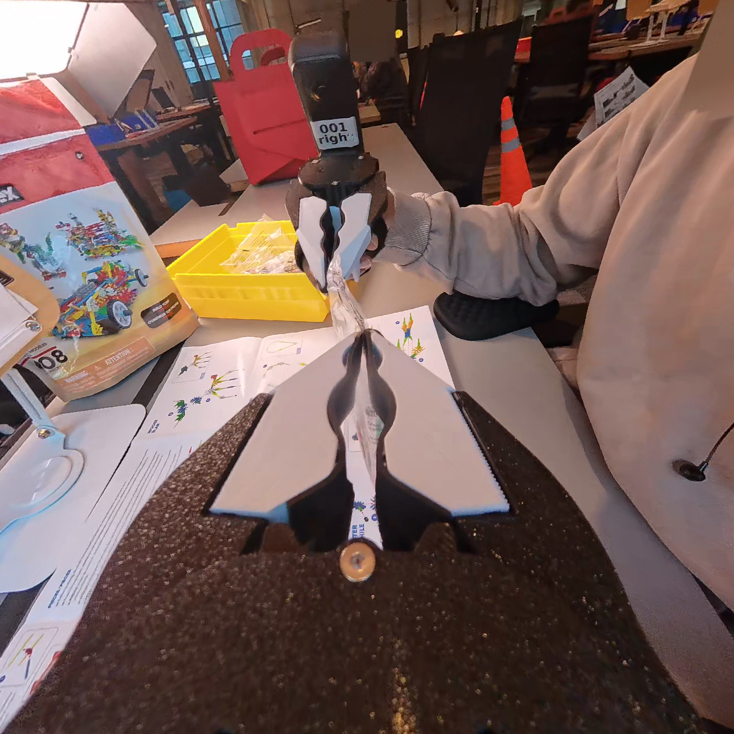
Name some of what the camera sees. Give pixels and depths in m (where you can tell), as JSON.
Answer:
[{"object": "orange cone", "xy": [512, 159], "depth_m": 2.104}, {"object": "yellow bin", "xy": [246, 296], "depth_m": 0.527}, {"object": "sheet", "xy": [238, 369], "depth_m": 0.483}, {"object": "toy box", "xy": [79, 278], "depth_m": 0.431}, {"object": "clear plastic bag", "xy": [345, 306]}]

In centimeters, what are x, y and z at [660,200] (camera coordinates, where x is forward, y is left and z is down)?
(25.7, -24.5, -13.9)

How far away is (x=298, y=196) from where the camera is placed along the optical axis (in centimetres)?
27.6

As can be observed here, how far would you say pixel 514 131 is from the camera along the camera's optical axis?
2.02m

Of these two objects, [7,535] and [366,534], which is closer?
[366,534]

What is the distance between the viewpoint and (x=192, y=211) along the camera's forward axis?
90.2cm

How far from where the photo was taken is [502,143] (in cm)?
208.8

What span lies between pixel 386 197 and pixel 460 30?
667.0 cm

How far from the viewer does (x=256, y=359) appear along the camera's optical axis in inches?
19.36

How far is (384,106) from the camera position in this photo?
8.834 ft

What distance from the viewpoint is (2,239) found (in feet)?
1.23

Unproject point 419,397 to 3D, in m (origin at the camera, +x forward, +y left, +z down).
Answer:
(0.095, -0.016, 0.009)

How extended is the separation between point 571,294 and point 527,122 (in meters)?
3.47

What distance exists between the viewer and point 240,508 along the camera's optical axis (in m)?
0.06

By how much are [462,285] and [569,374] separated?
179 millimetres

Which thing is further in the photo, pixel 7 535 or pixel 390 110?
pixel 390 110

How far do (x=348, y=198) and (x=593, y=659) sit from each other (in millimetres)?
294

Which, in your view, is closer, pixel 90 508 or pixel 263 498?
pixel 263 498
